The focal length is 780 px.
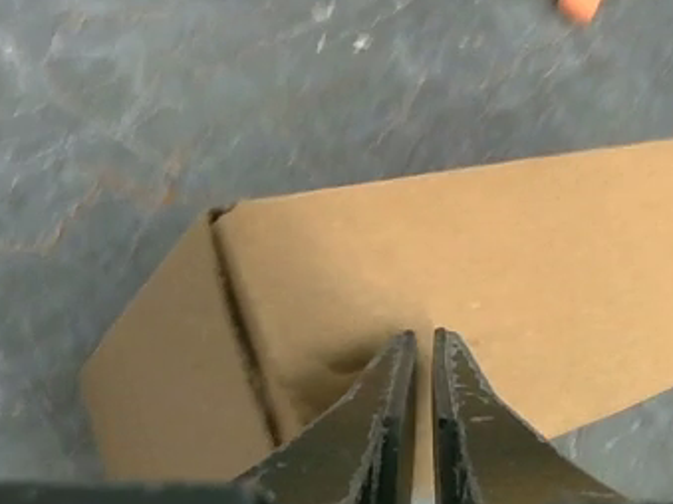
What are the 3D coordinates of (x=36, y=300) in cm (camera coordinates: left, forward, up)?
(11.0, 30.1, -1.8)

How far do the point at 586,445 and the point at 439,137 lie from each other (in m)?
0.175

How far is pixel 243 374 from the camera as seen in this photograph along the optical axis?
0.151 metres

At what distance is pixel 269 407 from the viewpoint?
0.146 metres

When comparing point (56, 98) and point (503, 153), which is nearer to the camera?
point (56, 98)

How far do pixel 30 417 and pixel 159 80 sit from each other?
0.148 metres

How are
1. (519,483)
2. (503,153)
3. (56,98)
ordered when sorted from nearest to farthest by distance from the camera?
(519,483) → (56,98) → (503,153)

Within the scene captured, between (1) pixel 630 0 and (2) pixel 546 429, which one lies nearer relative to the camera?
(2) pixel 546 429

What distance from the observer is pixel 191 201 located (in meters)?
0.336

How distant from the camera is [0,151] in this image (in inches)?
12.24

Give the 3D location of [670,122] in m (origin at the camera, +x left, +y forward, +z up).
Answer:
(-0.215, 0.481, 0.084)

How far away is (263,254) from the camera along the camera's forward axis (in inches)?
5.85

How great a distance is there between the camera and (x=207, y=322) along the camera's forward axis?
0.161m

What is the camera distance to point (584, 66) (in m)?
0.461

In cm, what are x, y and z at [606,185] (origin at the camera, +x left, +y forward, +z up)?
(-6.8, 19.0, 1.7)

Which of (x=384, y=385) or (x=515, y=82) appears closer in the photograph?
(x=384, y=385)

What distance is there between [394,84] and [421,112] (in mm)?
20

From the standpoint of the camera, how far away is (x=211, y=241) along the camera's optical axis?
0.486ft

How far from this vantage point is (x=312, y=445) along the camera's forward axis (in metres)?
0.093

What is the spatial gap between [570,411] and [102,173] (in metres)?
0.226

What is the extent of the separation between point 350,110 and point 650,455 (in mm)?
240

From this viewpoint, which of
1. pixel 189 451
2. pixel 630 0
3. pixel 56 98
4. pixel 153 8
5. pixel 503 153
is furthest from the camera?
pixel 630 0

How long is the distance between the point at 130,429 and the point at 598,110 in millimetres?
335
